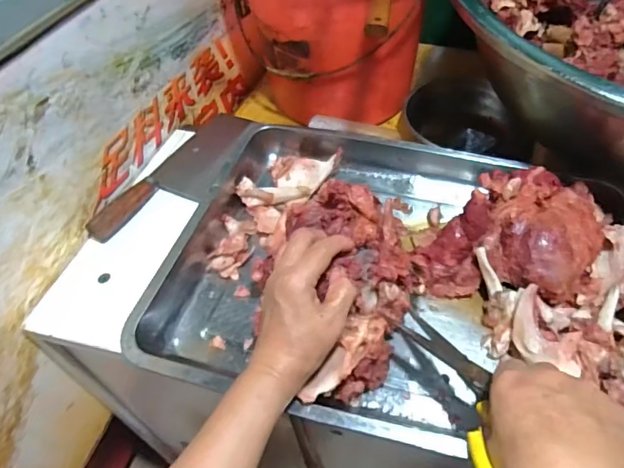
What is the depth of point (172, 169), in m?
0.646
